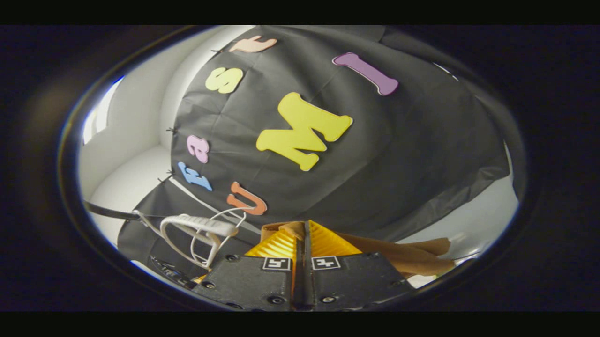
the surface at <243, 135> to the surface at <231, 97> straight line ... 211 mm
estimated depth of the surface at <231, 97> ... 420 mm
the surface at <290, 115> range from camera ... 464 mm
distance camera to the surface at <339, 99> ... 396 mm
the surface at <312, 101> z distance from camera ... 415 mm
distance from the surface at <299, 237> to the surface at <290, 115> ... 477 mm
